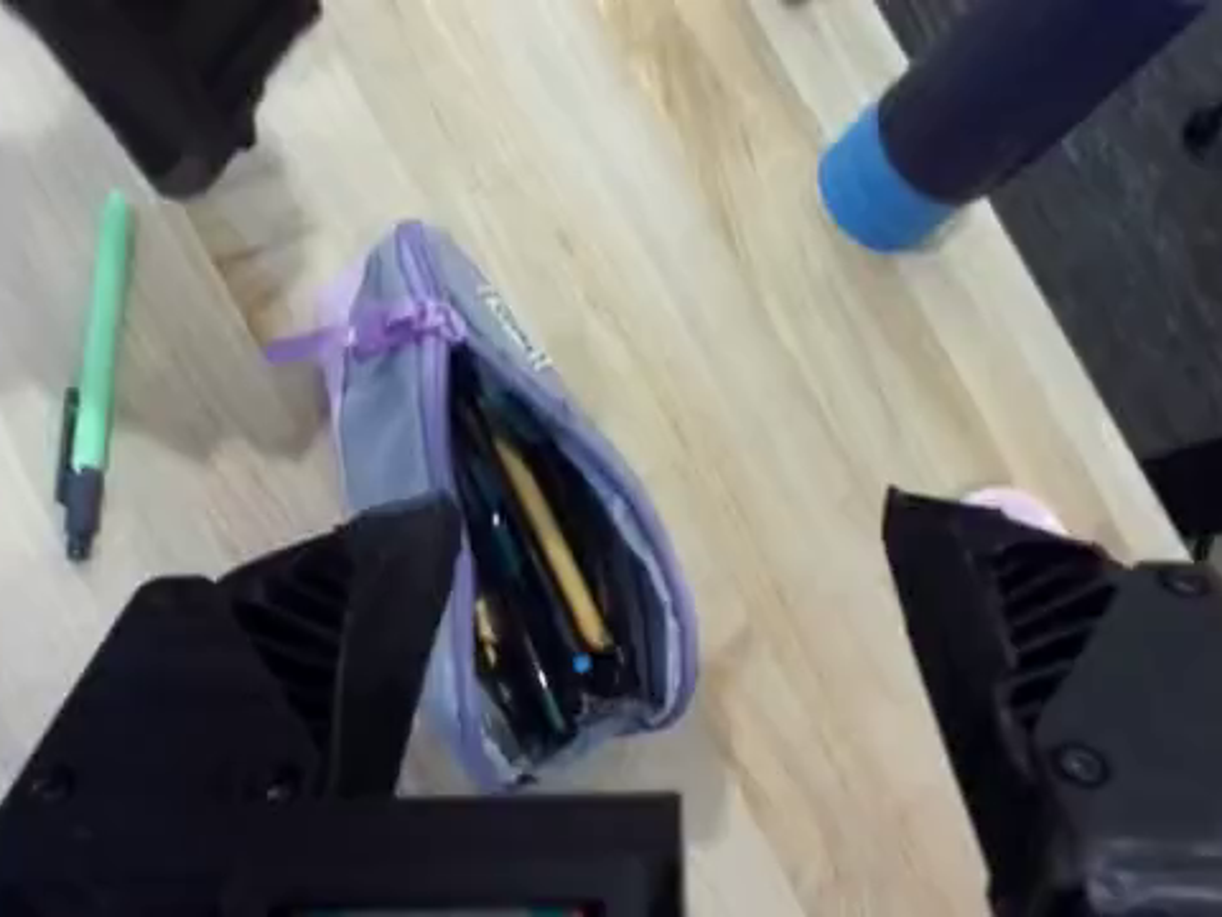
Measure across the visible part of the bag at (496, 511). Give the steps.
Actual span ≈ 20.2 cm
Edge pixels: (381, 244), (597, 744)
Span in pixels = √((597 - 381)² + (744 - 244)²) = 545 px
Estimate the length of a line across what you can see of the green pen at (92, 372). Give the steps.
Actual span ≈ 14.5 cm
Edge pixels: (71, 559), (114, 192)
Span in pixels = √((114 - 71)² + (559 - 192)²) = 370 px
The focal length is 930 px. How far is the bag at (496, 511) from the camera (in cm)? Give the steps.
Distance from the camera = focal length · actual span / span in pixels = 930 · 20.2 / 545 = 34.5 cm
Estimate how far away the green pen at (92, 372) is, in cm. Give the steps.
Distance from the camera = focal length · actual span / span in pixels = 930 · 14.5 / 370 = 36.4 cm
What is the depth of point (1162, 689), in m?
0.118
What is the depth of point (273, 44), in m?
0.182
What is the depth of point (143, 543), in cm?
34.8
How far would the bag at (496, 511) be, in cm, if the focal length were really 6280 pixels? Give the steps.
Distance from the camera = focal length · actual span / span in pixels = 6280 · 20.2 / 545 = 232.8 cm
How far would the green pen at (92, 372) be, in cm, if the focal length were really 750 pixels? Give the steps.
Distance from the camera = focal length · actual span / span in pixels = 750 · 14.5 / 370 = 29.4 cm
